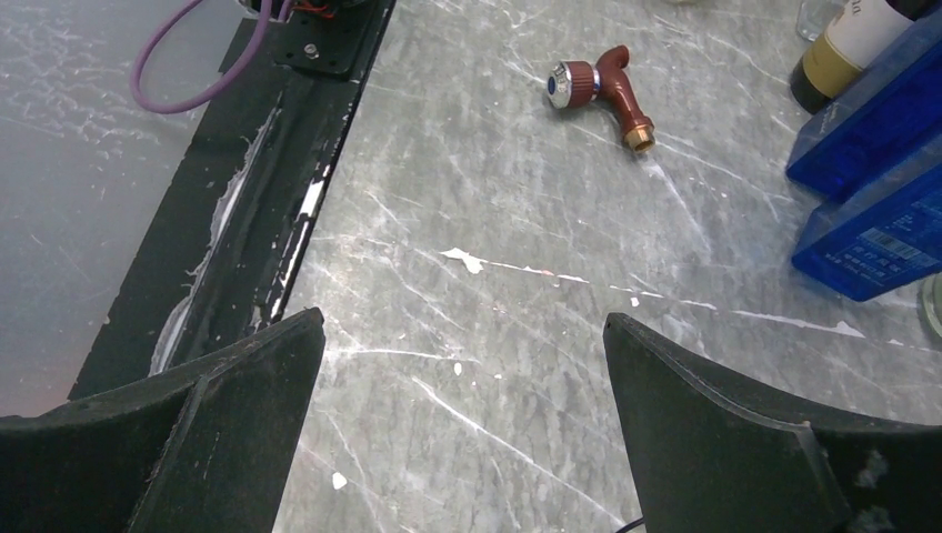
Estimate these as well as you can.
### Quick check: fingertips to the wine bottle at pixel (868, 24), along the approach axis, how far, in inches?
11.4in

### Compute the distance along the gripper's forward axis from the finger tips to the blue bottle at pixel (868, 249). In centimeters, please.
12.7cm

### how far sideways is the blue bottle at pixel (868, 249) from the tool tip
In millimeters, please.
258mm to the right

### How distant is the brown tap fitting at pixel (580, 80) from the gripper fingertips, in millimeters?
314mm

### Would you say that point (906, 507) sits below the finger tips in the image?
yes

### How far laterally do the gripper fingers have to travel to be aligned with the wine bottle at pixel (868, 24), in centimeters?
29.9cm to the right

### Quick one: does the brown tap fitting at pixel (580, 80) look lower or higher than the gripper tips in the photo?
higher

